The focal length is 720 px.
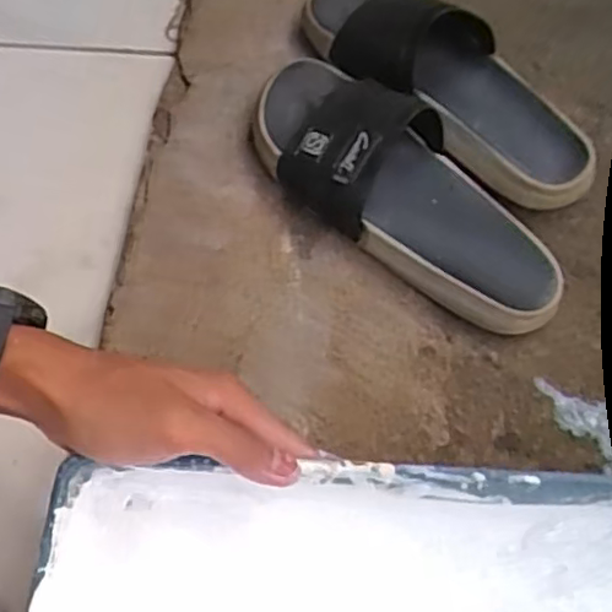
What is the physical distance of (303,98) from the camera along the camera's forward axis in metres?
0.547

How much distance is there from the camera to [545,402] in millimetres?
476

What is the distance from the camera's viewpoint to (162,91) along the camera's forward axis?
1.930 ft

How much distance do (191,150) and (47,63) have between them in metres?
0.189

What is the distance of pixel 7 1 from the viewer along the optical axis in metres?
0.792

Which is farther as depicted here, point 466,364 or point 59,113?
point 59,113

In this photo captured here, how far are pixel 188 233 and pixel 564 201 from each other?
0.277m

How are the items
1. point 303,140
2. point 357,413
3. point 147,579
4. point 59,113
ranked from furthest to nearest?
point 59,113 → point 303,140 → point 357,413 → point 147,579

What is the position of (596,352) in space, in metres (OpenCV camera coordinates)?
(0.200, 0.032, 0.501)

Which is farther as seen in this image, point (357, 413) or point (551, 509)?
point (357, 413)

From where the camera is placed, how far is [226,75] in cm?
58.6

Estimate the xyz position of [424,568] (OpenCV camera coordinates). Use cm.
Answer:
(6.1, 13.6, 37.8)

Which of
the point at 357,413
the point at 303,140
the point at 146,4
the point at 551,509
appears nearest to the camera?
the point at 551,509

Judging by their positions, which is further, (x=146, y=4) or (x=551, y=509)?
(x=146, y=4)

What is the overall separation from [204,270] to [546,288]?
0.757 feet

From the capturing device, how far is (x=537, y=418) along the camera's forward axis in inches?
18.50

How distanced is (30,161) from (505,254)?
1.250 ft

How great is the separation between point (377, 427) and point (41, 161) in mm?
348

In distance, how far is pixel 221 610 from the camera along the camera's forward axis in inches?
14.04

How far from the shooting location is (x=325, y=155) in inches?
19.50

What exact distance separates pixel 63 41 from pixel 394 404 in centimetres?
43.7

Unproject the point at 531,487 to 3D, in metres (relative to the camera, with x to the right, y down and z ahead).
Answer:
(0.112, 0.090, 0.363)

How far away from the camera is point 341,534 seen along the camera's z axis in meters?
0.373
